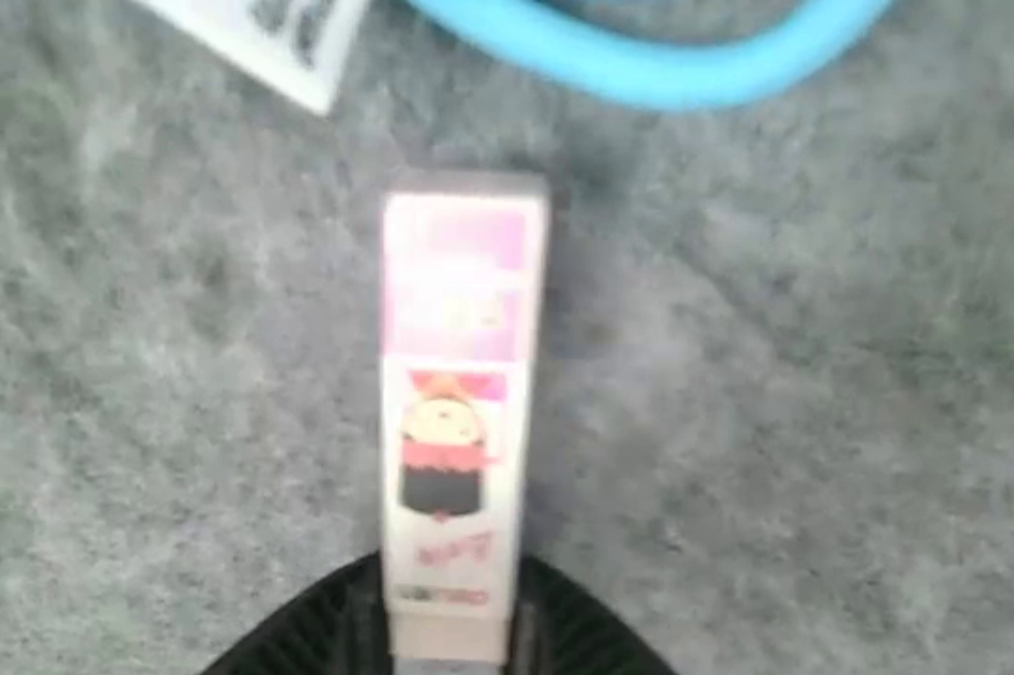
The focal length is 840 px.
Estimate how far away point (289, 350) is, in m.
0.108
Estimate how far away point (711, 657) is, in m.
0.127
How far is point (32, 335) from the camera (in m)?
0.108
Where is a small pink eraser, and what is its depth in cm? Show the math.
Location: (463, 232)
Edge pixels: (383, 410), (528, 420)
Span in the image = sqrt((528 - 383)**2 + (420 - 410)**2) = 145 px
Actual span ~ 1.6 cm
Depth = focal length * actual span / span in the image = 840 * 1.6 / 145 = 9.3 cm
